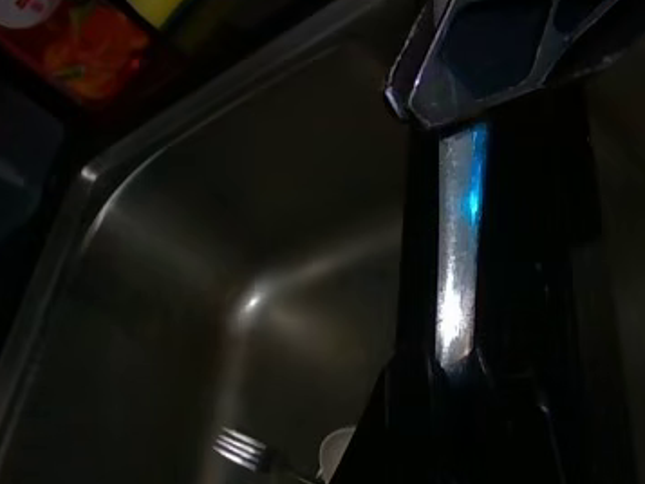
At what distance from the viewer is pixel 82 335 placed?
58.2 centimetres

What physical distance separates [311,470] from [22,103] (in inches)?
16.03

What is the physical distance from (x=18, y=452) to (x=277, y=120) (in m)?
0.304

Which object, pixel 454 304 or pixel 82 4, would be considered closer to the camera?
pixel 454 304

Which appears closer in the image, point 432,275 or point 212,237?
point 432,275

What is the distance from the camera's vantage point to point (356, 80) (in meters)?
0.532

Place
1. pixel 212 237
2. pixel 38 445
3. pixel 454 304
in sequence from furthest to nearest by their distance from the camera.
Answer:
1. pixel 212 237
2. pixel 38 445
3. pixel 454 304

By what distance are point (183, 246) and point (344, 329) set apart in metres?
0.159

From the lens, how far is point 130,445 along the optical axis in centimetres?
57.9

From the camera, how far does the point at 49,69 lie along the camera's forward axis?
628mm

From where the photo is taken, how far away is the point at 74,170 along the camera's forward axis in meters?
0.661

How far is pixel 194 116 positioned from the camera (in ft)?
1.965

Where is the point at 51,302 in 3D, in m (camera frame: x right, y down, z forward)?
(-0.209, 0.047, 0.579)

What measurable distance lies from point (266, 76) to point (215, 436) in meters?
0.301

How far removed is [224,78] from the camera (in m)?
0.581

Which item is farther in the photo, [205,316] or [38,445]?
[205,316]

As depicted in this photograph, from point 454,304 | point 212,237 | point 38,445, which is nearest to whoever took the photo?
point 454,304

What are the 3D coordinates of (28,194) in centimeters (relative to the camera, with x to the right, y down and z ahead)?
(-25.1, -4.1, 64.3)

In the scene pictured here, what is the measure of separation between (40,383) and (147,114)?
23.2cm

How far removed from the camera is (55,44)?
0.621m

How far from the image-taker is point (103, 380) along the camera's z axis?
0.582m

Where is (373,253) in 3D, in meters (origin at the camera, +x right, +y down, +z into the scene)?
(0.044, 0.010, 0.630)

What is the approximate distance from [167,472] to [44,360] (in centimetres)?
13.3
